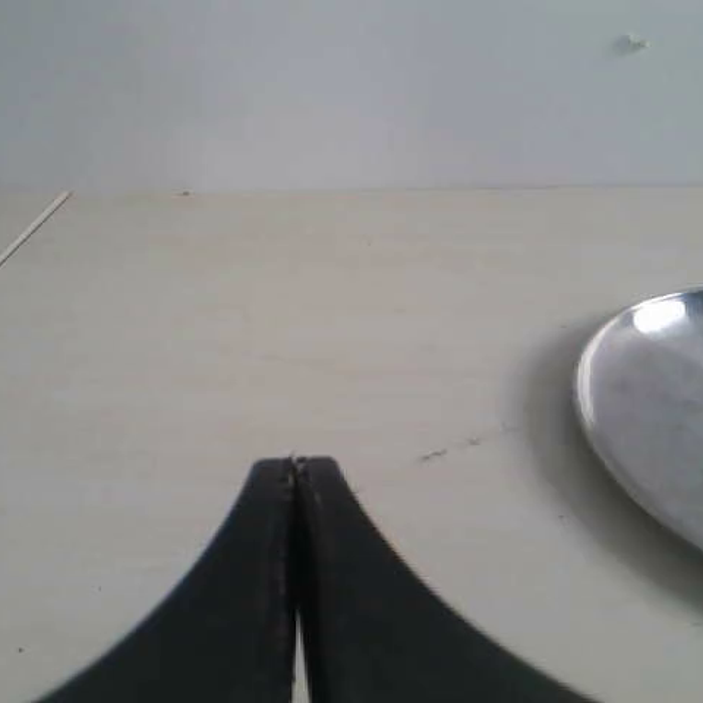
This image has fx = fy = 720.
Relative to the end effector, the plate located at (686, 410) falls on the right.
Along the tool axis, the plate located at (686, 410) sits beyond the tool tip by 252mm.
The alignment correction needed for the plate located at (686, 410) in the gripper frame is 216mm to the right and 114mm down.
